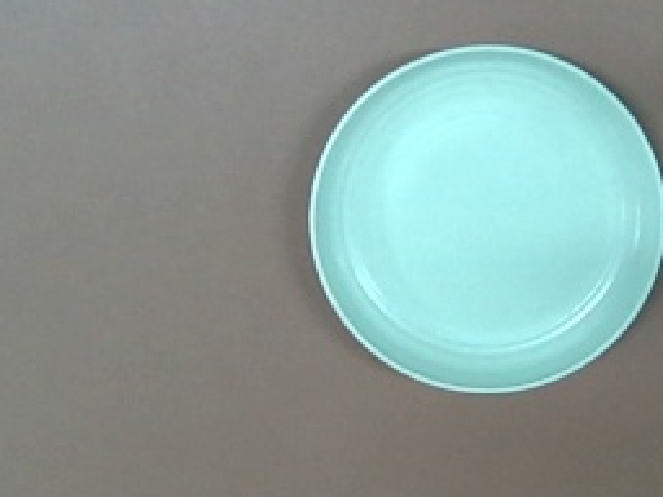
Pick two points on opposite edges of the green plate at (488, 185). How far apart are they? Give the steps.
Physical size ≈ 19.8 cm
Opposite edges: (488, 45), (488, 392)
Size in the image = 392 - 45 = 347 px
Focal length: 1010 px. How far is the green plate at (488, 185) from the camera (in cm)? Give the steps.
Distance from the camera = focal length * physical size / size in the image = 1010 * 19.8 / 347 = 57.6 cm
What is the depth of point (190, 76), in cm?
56.9
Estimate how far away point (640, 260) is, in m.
0.571
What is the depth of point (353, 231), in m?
0.580
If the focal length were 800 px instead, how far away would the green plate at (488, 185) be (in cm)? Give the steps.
Distance from the camera = focal length * physical size / size in the image = 800 * 19.8 / 347 = 45.6 cm
